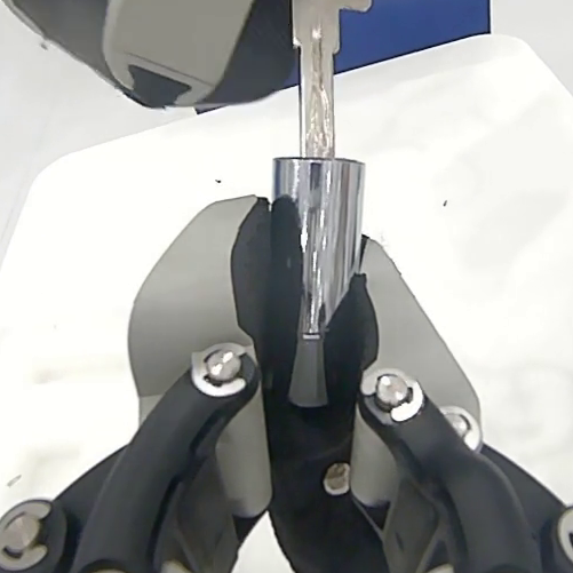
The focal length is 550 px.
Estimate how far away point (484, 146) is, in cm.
50.5
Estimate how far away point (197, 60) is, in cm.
9.2
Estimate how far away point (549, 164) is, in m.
0.469
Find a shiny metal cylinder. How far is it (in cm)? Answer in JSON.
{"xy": [325, 191], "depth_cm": 10.1}
